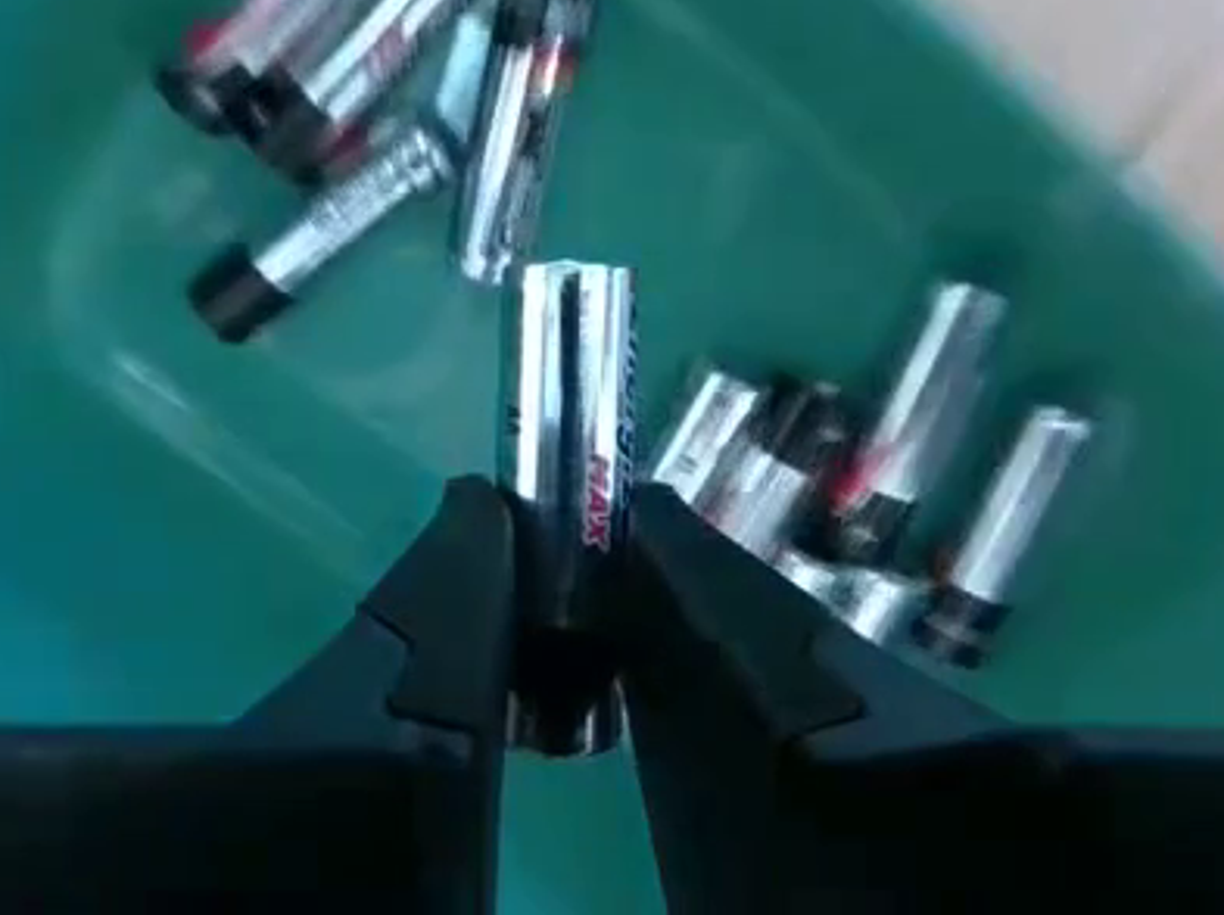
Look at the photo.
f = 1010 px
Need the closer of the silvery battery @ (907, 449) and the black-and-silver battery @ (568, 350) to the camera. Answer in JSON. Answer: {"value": "black-and-silver battery"}
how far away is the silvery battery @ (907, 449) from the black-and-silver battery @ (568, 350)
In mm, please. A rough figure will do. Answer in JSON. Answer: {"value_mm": 96}
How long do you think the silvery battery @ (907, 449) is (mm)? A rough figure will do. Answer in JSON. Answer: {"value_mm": 51}
